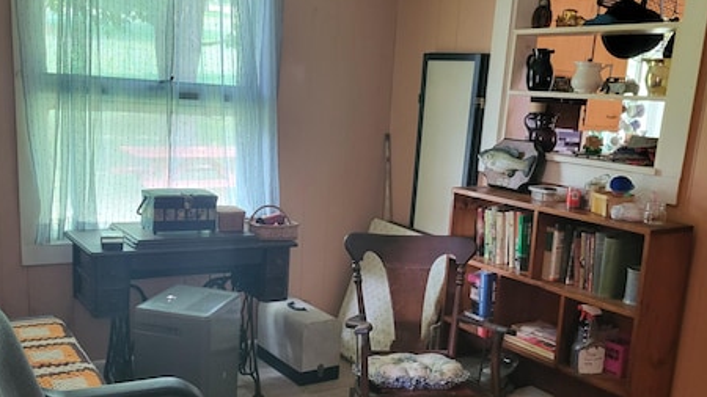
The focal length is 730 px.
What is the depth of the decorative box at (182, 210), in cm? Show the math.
Opposite edges: (137, 210), (217, 210)
True size ≈ 36.4 cm
Size in pixels = 217 − 137 = 80 px
Distance from the camera = focal length × true size ÷ size in pixels = 730 × 36.4 ÷ 80 = 332.1 cm
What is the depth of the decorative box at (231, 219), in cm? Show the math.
Opposite edges: (216, 219), (246, 219)
True size ≈ 13.7 cm
Size in pixels = 246 − 216 = 30 px
Distance from the camera = focal length × true size ÷ size in pixels = 730 × 13.7 ÷ 30 = 333.4 cm
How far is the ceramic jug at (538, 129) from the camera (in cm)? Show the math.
Opposite edges: (544, 111), (544, 153)
True size ≈ 19.2 cm
Size in pixels = 153 − 111 = 42 px
Distance from the camera = focal length × true size ÷ size in pixels = 730 × 19.2 ÷ 42 = 333.7 cm
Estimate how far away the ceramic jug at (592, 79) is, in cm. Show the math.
Opposite edges: (572, 75), (609, 75)
True size ≈ 16.0 cm
Size in pixels = 609 − 572 = 37 px
Distance from the camera = focal length × true size ÷ size in pixels = 730 × 16.0 ÷ 37 = 315.7 cm
